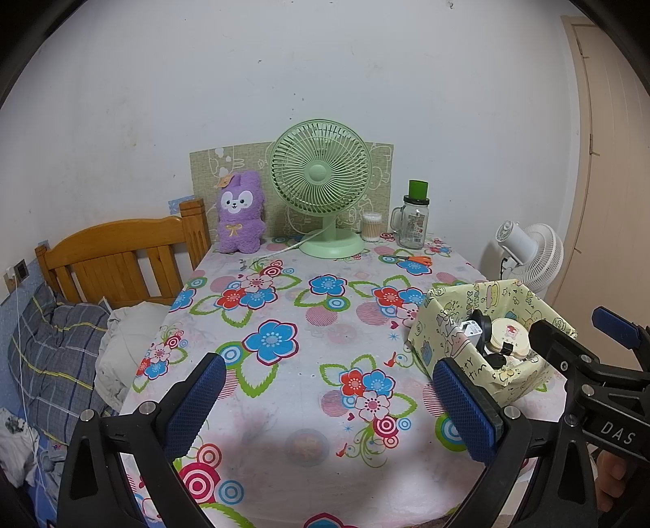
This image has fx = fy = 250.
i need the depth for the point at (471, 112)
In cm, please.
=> The camera is 58.3 cm from the point at (471, 112).
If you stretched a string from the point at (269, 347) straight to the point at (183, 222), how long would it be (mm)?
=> approx 510 mm
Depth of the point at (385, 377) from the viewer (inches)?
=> The depth is 11.8 in.
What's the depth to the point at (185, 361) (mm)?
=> Roughly 314 mm from the viewpoint.
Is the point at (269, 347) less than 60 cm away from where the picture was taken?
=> Yes
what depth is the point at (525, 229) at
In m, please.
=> Its depth is about 0.722 m.
